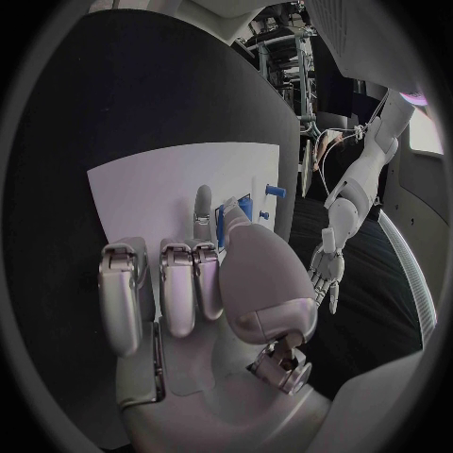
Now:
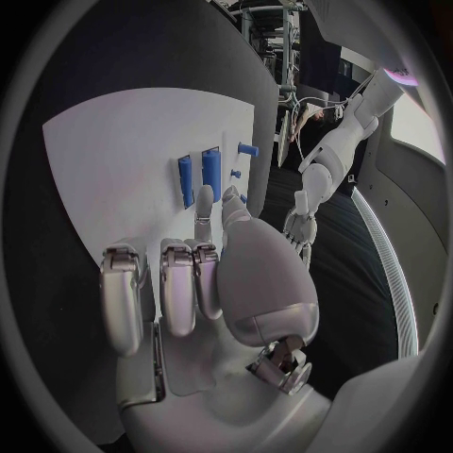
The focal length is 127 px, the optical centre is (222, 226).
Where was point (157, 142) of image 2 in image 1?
[195, 195]
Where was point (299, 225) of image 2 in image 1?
[326, 262]
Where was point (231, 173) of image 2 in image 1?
[260, 214]
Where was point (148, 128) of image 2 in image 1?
[188, 182]
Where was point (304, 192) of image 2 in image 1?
[331, 230]
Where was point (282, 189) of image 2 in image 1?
[307, 219]
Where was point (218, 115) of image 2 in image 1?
[248, 162]
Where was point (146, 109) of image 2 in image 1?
[186, 164]
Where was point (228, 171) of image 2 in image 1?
[257, 213]
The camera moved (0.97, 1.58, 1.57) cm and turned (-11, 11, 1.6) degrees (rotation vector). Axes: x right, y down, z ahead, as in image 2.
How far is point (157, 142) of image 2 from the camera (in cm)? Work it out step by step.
In image 1: (195, 195)
Lens distortion: too large to triangulate
Depth by eye ≈ 11.1 cm
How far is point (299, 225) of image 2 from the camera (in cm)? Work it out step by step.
In image 1: (326, 262)
Lens distortion: too large to triangulate
Depth by eye ≈ 33.0 cm
